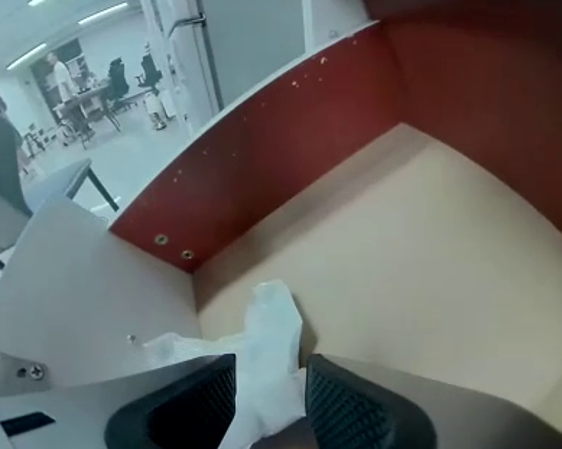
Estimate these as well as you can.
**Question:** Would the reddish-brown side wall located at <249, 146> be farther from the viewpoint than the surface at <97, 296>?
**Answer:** Yes.

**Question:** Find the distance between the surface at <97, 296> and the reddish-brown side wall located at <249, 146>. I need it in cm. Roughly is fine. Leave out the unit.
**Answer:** 15

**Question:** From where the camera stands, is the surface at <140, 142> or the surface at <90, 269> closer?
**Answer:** surface at <90, 269>

